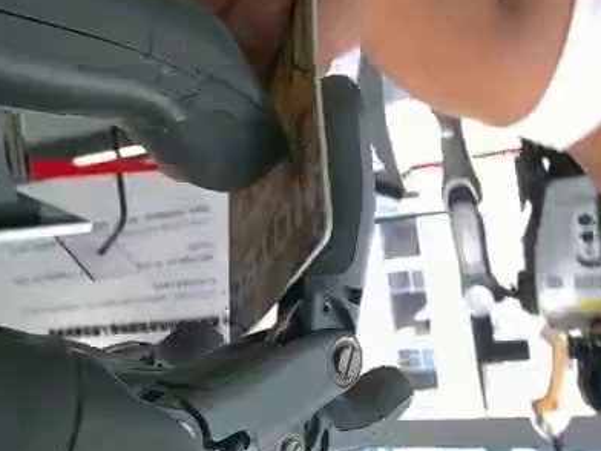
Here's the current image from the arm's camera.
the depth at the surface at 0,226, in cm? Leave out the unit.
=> 113
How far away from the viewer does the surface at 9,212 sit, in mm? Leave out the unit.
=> 1154
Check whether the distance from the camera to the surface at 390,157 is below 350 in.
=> yes
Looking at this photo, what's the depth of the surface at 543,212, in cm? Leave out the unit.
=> 174
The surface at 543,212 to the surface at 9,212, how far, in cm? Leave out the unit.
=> 128
